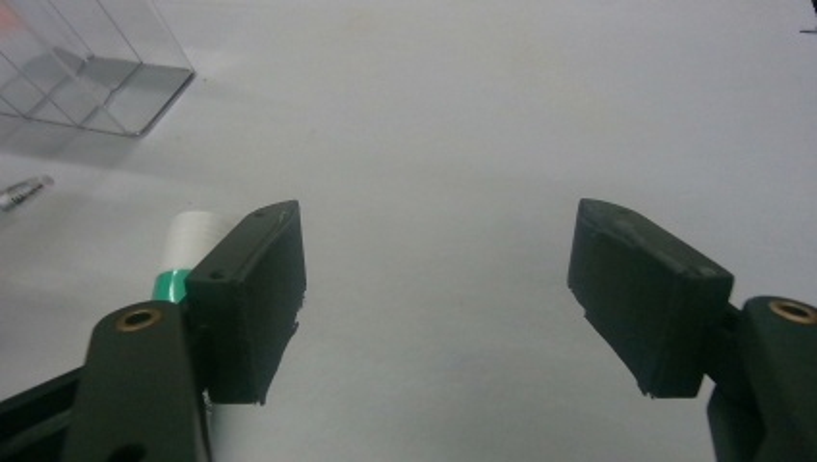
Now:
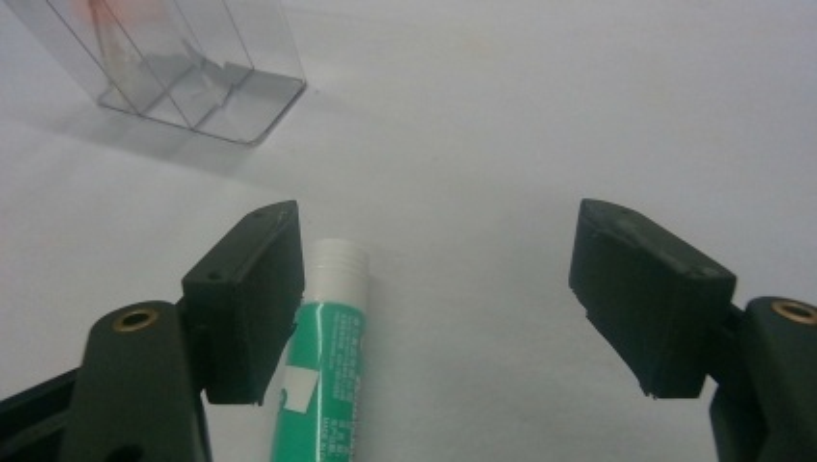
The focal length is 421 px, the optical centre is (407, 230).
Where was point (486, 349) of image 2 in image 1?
[350, 301]
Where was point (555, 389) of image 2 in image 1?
[411, 330]
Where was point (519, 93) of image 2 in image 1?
[398, 63]
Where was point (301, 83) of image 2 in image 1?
[189, 73]
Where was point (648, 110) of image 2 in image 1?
[517, 67]
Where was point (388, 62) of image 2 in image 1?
[276, 45]
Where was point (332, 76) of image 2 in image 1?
[221, 63]
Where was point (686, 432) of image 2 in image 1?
[527, 354]
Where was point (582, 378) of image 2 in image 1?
[437, 317]
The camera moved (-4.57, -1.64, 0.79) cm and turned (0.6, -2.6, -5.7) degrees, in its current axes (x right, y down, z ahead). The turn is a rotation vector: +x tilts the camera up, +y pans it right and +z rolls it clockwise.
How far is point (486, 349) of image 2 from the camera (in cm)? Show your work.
Same point in image 1: (350, 301)
Lens distortion: small
Without the rotation = (350, 301) rotated by (-0.6, 2.6, 5.7) degrees = (362, 300)
Shift in x = 362 − 486 = -124 px
Pixels from centre = 362 − 407 = -45 px
Depth = (focal length × move right − pixels from centre × move ahead) ÷ shift = (421 × (-4.57) − (-45) × 0.79) ÷ (-124) = (-1923.97 − (-35.55)) ÷ (-124) = -1888.42 ÷ (-124) = 15.2 cm
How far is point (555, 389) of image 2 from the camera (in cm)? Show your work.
Same point in image 1: (411, 330)
Lens distortion: small
Without the rotation = (411, 330) rotated by (-0.6, 2.6, 5.7) degrees = (420, 336)
Shift in x = 420 − 555 = -135 px
Pixels from centre = 420 − 407 = 13 px
Depth = (focal length × move right − pixels from centre × move ahead) ÷ shift = (421 × (-4.57) − 13 × 0.79) ÷ (-135) = (-1923.97 − 10.27) ÷ (-135) = -1934.24 ÷ (-135) = 14.3 cm
